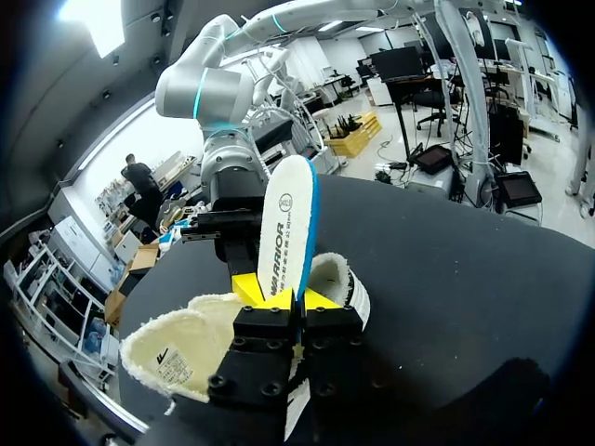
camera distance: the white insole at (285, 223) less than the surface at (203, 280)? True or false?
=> true
